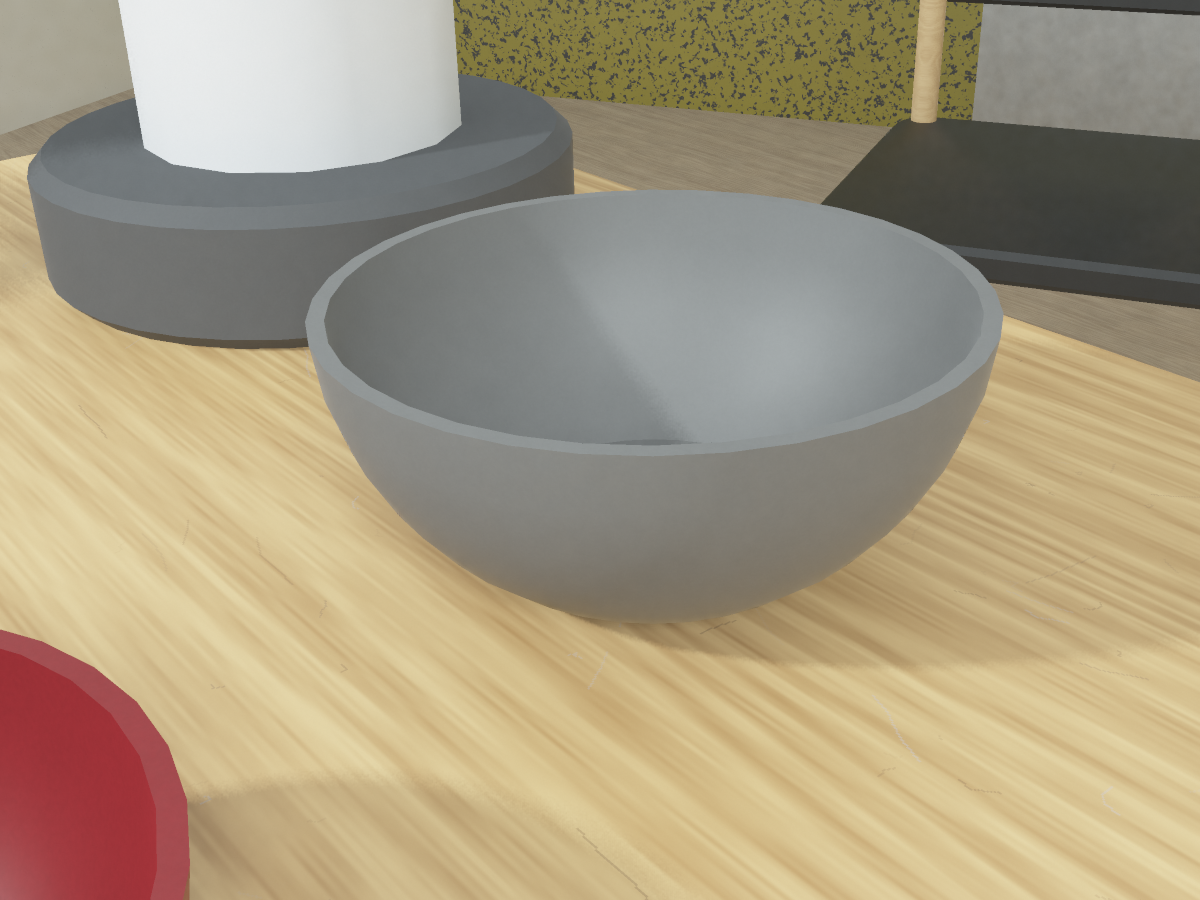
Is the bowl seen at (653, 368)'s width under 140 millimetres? yes
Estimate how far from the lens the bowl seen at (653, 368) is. Approximately 289 millimetres.
